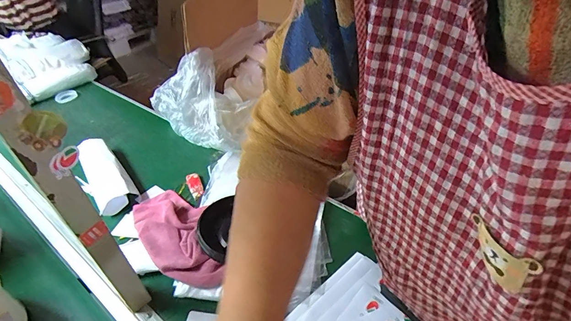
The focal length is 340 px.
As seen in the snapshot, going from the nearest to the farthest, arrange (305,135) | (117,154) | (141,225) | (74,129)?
(305,135)
(141,225)
(117,154)
(74,129)

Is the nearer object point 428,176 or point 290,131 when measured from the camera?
point 428,176

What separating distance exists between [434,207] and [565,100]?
0.126 metres

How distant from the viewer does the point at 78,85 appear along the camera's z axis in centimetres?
111.5

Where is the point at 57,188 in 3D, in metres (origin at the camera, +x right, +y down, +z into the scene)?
(-0.224, 0.027, 0.331)

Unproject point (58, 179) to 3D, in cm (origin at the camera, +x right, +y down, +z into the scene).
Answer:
(-22.1, 1.8, 32.8)

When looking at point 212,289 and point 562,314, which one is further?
point 212,289

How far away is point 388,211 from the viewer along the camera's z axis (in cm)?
30.0

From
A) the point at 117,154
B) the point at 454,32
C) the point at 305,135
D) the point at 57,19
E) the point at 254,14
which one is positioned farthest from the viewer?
the point at 57,19

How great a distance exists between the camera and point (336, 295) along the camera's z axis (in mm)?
481

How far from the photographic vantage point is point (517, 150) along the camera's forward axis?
0.164 m

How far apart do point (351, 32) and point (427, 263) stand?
0.201 metres

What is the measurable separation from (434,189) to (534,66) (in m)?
0.109

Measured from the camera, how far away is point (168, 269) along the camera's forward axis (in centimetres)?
51.0

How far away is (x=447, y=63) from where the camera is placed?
0.212 meters

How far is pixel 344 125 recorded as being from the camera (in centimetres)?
29.4

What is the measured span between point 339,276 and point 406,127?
32.6 cm

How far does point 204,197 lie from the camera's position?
2.108 feet

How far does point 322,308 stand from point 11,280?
505 millimetres

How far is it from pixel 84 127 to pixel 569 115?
1.031 m

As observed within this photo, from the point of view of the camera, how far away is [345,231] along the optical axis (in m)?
0.564

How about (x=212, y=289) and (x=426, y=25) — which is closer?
(x=426, y=25)

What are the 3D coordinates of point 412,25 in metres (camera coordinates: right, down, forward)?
(0.083, -0.088, 0.219)
